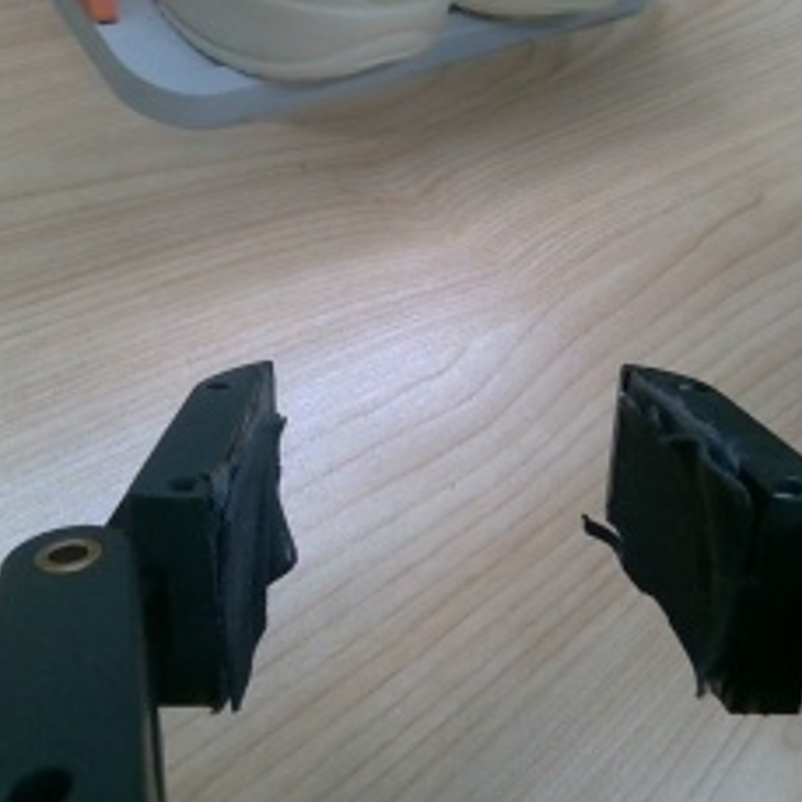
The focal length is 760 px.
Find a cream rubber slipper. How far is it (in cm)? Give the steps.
Position in the image: (281, 36)
Opposite edges: (183, 36), (436, 36)
Size in pixels = 436 - 183 = 253 px
Real size ≈ 7.0 cm
Depth = focal length × real size / size in pixels = 760 × 7.0 / 253 = 21.0 cm
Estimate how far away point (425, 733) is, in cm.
16.2
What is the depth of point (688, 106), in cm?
29.4
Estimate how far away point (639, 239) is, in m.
0.25
